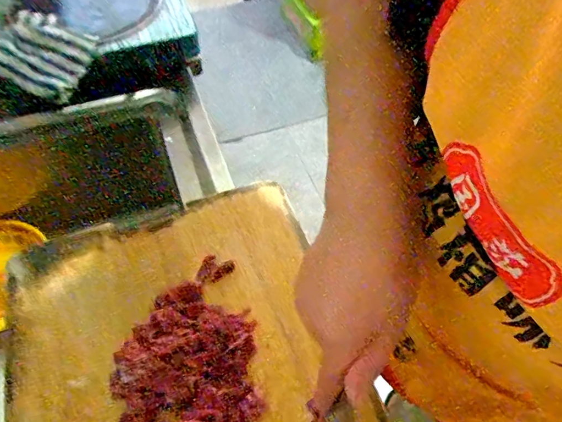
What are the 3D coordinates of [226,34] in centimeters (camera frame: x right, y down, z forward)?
(-8.9, -28.8, 70.5)

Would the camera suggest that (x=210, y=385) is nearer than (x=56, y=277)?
Yes

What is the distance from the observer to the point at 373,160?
324 millimetres

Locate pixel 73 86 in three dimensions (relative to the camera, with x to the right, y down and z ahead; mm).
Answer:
(-273, -164, 560)

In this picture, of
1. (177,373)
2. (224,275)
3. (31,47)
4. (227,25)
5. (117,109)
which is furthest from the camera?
(227,25)

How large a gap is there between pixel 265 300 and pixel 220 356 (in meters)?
0.07

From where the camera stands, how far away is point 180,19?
2.018 feet

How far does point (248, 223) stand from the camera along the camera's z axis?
18.91 inches

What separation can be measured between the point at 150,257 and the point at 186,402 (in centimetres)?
15.8

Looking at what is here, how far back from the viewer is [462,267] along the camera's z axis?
0.28 meters

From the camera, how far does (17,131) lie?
1.919ft

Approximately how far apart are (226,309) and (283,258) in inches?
3.20

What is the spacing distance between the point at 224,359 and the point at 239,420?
0.05m

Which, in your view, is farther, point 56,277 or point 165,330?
point 56,277

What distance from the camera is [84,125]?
62.5cm

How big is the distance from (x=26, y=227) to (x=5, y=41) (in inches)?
11.54

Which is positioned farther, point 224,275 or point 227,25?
point 227,25

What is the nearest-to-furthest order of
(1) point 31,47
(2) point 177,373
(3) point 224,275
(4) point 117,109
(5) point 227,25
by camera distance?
(2) point 177,373 < (3) point 224,275 < (1) point 31,47 < (4) point 117,109 < (5) point 227,25

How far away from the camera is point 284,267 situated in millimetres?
451

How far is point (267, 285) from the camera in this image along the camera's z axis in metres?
0.44

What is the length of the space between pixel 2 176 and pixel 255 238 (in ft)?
1.42

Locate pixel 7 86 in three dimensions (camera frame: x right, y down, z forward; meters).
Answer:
(-0.353, -0.160, 0.546)

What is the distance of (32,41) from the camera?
1.778 ft
